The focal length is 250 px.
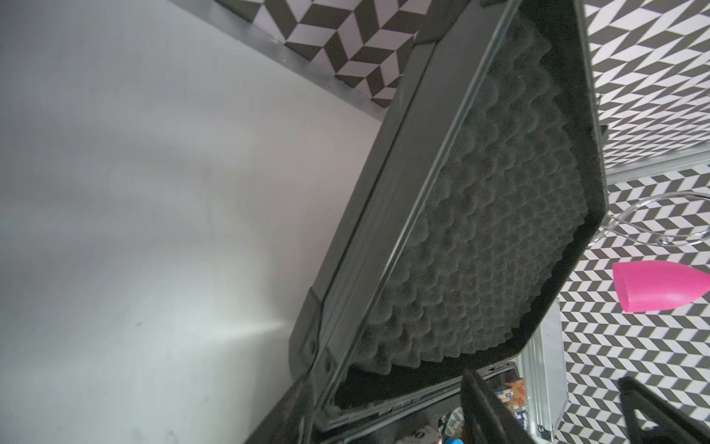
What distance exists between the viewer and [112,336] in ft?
0.355

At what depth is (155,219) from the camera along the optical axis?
12.5cm

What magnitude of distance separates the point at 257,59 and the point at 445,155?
0.562 ft

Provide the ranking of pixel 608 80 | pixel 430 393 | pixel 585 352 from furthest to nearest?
pixel 585 352 → pixel 608 80 → pixel 430 393

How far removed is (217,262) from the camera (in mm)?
142

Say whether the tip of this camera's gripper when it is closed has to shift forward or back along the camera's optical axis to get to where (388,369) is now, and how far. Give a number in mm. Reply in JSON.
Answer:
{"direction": "forward", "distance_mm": 53}

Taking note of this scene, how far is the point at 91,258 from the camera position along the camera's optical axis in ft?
0.351

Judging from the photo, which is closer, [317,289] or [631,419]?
[317,289]

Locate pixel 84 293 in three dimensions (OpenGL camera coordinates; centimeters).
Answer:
(-11.9, -2.5, -10.4)

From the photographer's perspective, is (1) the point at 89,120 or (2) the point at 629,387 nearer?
(1) the point at 89,120

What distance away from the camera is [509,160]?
148 mm

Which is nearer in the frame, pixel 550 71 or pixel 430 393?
pixel 550 71

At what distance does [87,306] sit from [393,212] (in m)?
0.133

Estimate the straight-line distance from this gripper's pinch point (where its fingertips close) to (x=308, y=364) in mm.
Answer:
30

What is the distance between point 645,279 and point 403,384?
53.4 cm

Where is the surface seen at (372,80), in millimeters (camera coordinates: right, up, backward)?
(6, 147, -260)

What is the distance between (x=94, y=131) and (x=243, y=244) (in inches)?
3.19

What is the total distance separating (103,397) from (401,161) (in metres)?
0.154

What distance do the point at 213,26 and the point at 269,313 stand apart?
17.9 cm

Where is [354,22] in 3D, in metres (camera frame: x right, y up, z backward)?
(-0.010, 0.155, -0.198)

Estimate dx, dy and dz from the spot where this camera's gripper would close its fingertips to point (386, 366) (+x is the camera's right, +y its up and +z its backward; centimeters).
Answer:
(1.1, -2.5, -5.2)

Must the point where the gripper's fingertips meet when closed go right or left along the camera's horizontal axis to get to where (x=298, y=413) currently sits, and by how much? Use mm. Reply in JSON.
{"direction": "left", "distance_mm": 20}

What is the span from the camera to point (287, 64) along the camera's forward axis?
0.668ft

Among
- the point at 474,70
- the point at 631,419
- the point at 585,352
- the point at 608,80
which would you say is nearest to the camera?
the point at 474,70

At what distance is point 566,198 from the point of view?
20.9 cm

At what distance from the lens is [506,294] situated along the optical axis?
216 millimetres

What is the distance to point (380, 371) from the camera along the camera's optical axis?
0.475 ft
